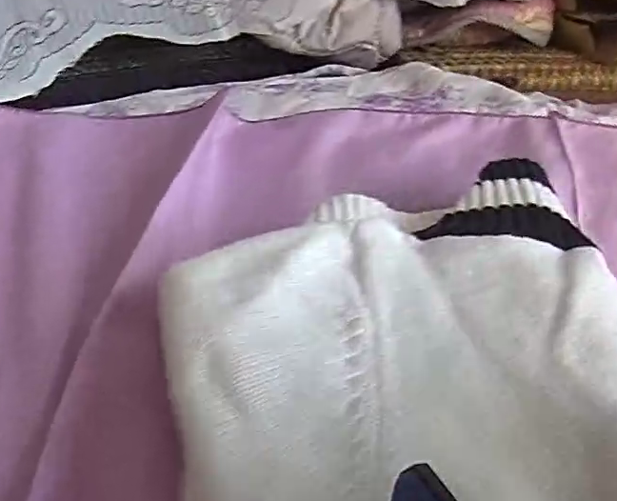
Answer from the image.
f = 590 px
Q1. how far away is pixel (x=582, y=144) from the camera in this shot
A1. 35 cm

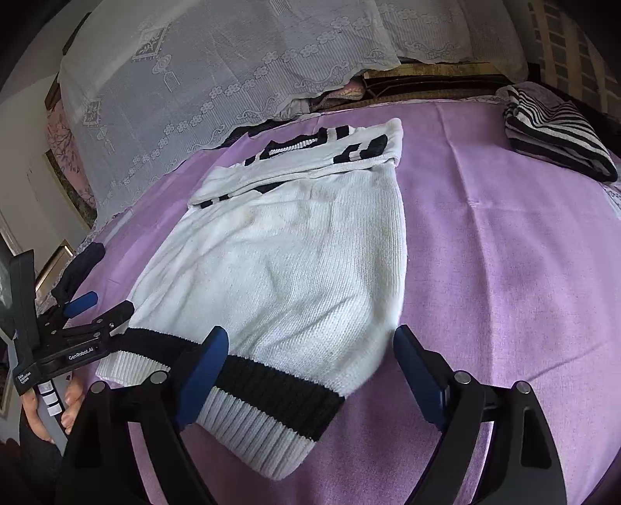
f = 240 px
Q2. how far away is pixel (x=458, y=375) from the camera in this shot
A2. 7 cm

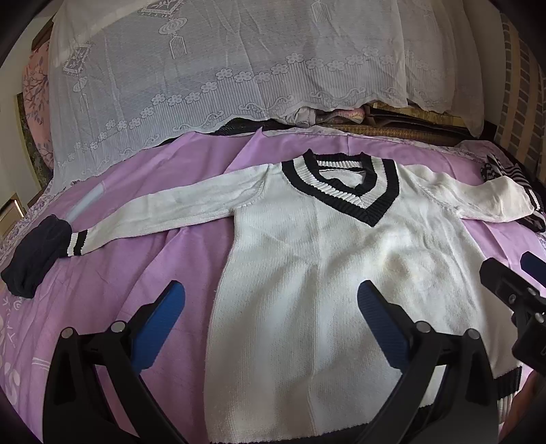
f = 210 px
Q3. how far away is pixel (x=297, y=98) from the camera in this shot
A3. 55 cm

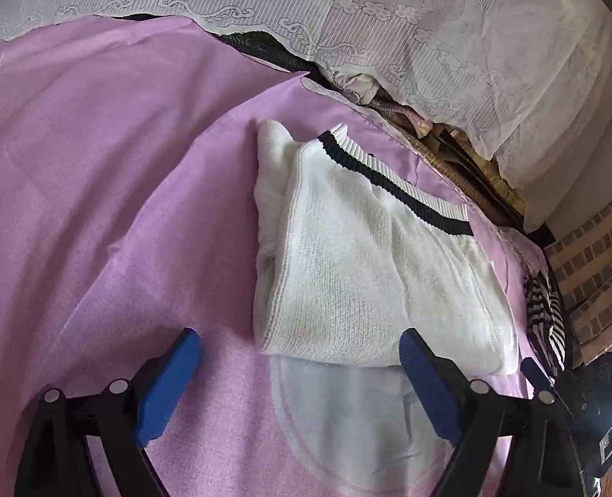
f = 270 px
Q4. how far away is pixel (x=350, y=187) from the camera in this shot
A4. 23 cm

